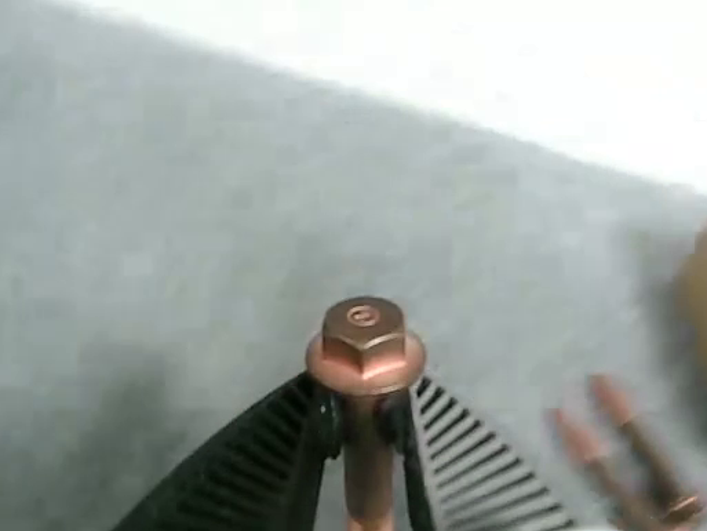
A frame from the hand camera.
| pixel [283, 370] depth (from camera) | 25.5 centimetres |
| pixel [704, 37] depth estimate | 38.0 centimetres |
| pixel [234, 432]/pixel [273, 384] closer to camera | Pixel [234, 432] |
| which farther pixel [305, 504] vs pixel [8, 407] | Pixel [8, 407] |
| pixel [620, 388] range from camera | 27.1 centimetres |
